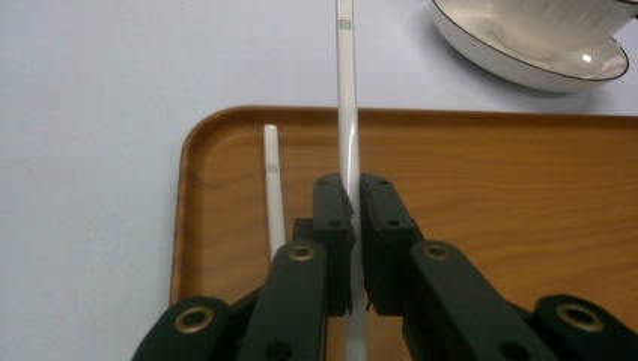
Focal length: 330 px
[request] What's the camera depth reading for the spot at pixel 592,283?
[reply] 0.158m.
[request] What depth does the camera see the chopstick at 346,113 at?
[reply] 0.101m.
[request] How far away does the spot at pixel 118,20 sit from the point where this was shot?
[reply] 0.224m.
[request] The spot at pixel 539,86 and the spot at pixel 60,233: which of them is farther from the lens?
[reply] The spot at pixel 539,86.
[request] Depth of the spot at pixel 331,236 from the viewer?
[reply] 0.075m.
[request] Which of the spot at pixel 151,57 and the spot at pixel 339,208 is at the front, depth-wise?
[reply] The spot at pixel 339,208.
